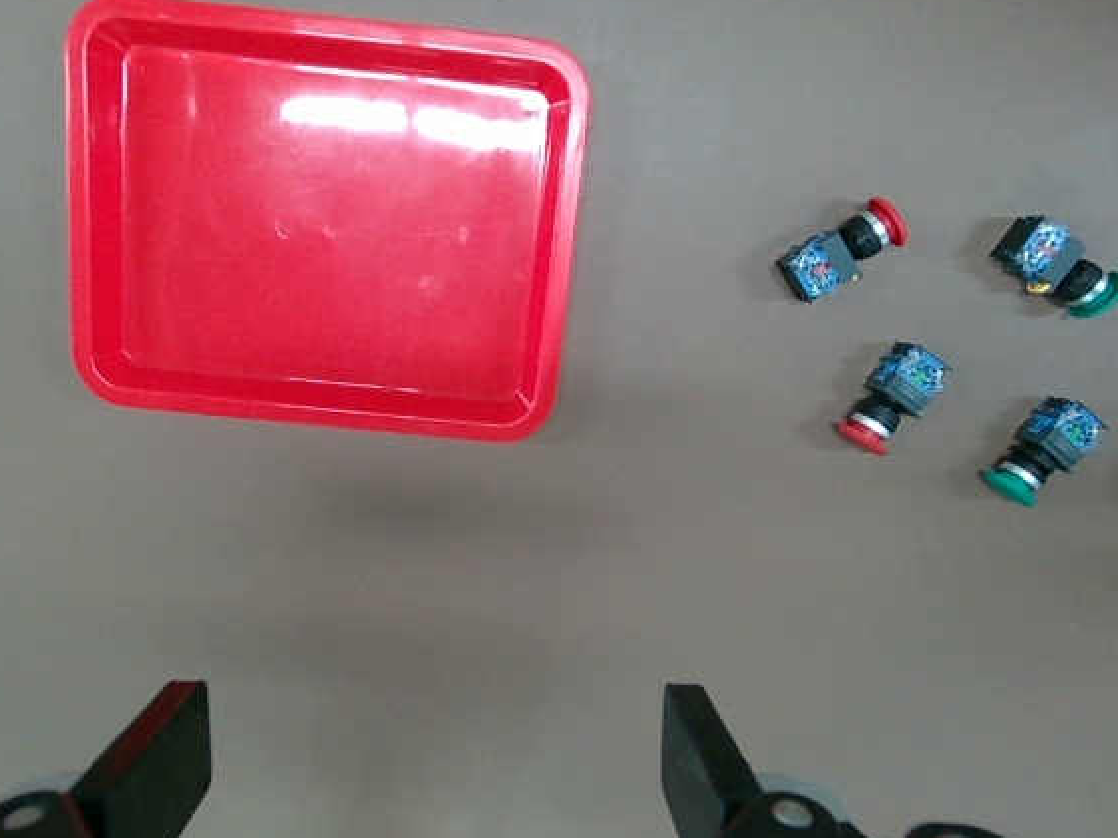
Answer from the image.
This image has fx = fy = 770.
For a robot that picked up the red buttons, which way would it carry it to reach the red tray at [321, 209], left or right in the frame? left
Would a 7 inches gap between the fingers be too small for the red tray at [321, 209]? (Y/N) Y.
